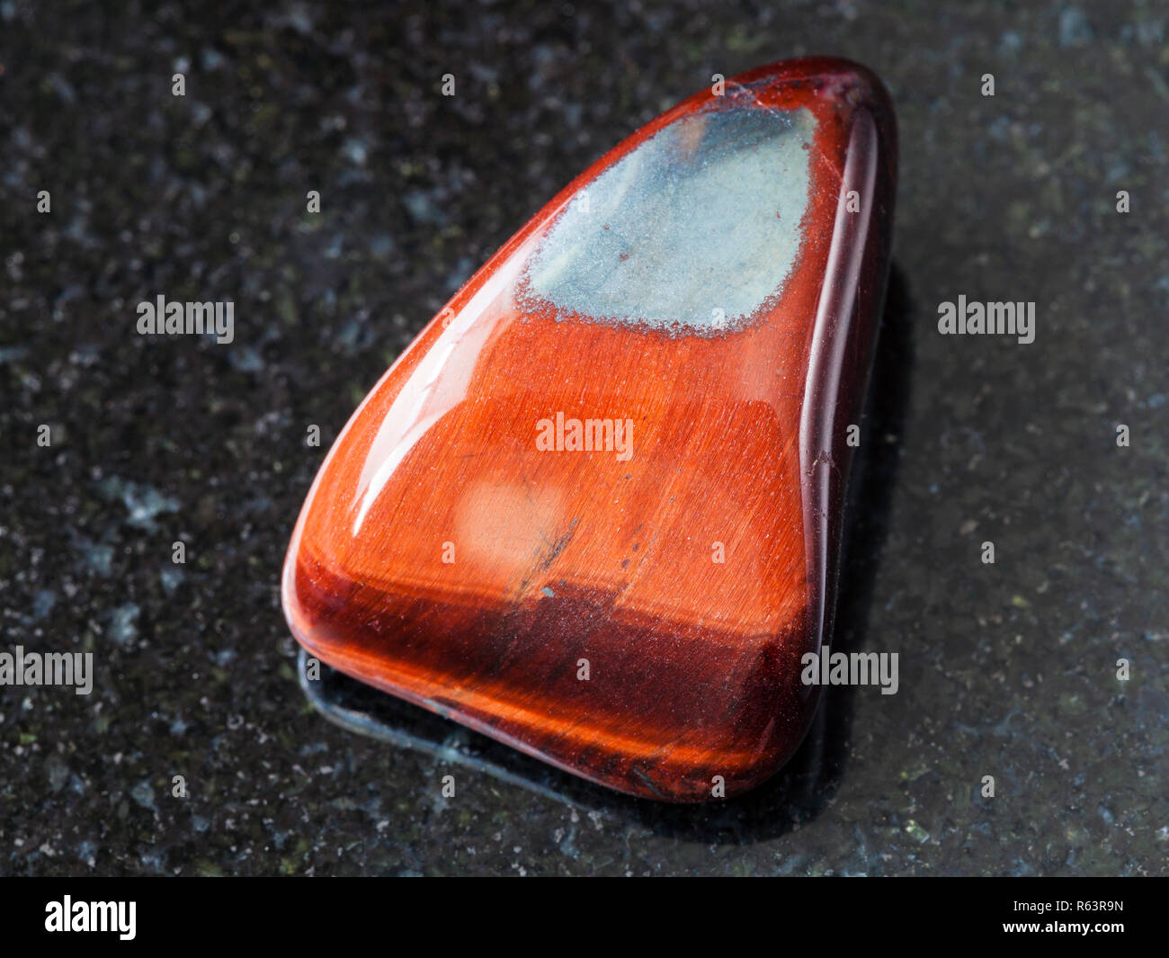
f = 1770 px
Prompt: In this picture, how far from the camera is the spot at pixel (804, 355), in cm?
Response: 6.0

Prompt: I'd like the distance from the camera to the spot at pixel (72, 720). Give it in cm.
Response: 6.6

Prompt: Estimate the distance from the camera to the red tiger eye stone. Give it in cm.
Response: 6.0

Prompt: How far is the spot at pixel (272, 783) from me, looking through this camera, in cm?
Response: 6.5

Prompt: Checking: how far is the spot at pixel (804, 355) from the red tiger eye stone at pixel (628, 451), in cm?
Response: 0.7

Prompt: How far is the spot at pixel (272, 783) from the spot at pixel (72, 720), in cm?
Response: 0.8

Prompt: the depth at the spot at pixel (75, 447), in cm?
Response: 6.9

